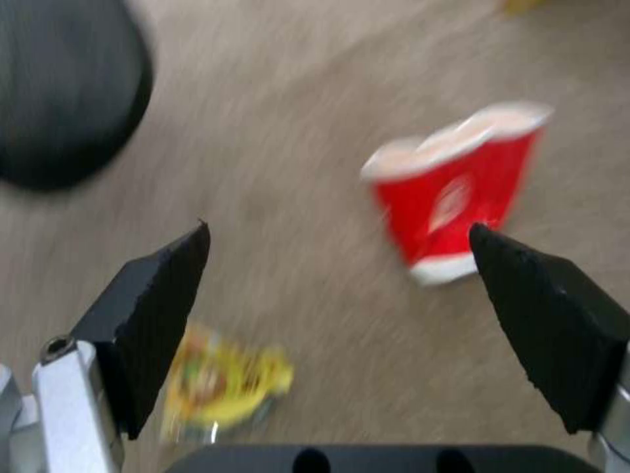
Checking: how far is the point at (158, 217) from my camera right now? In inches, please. 13.7 in
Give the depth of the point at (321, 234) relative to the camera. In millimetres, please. 322 mm
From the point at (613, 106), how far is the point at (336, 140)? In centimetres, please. 33.6 cm
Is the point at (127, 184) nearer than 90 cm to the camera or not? yes
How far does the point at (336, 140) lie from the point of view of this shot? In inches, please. 15.0 in
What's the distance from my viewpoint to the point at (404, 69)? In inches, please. 17.1 in
